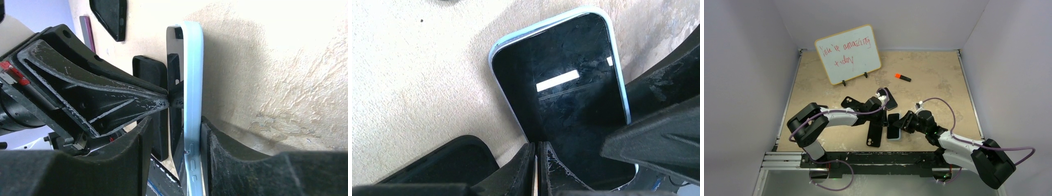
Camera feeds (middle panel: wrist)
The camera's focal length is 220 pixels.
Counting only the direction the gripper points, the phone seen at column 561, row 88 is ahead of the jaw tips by 2.1 cm.
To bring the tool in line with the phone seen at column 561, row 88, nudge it right.
